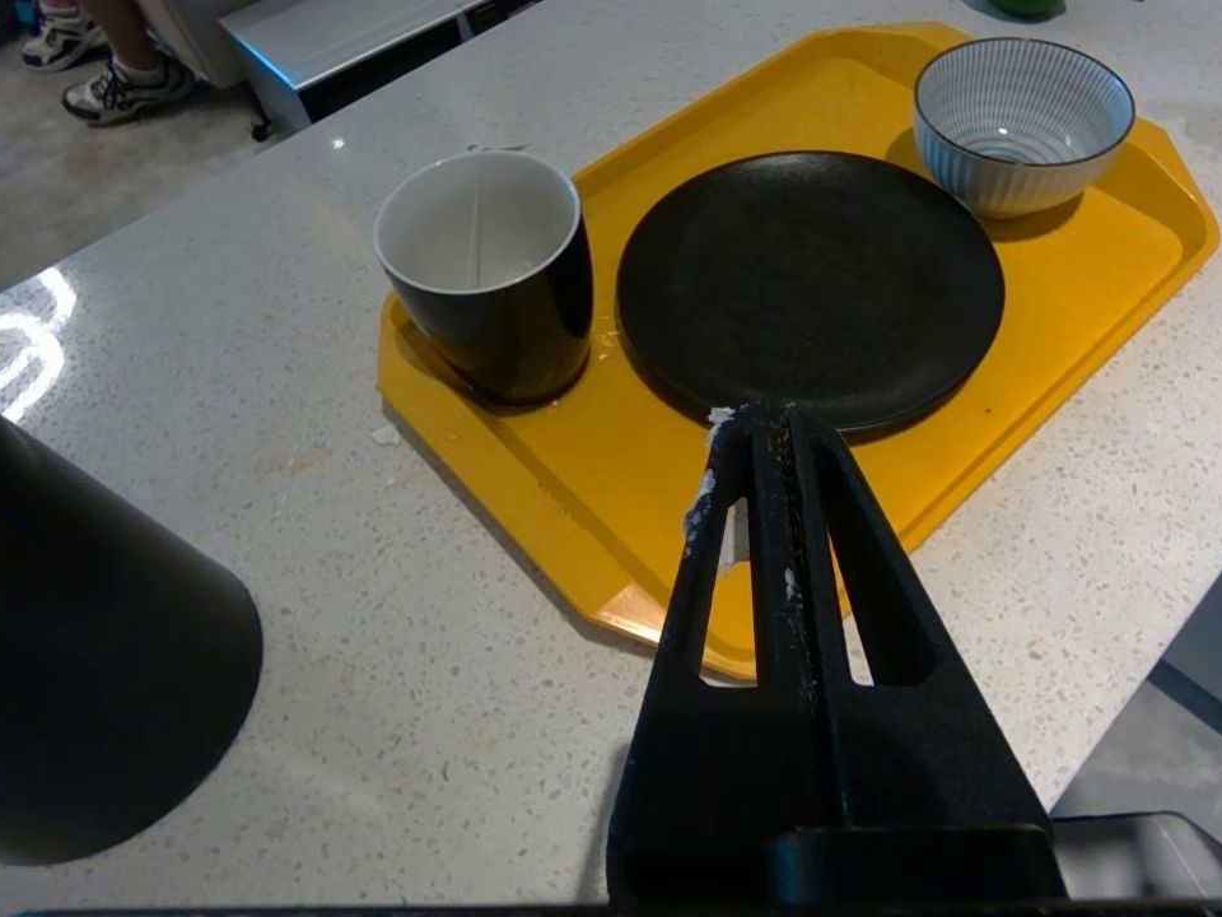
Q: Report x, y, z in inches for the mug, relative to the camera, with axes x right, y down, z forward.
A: [-4.1, -4.6, 15.6]
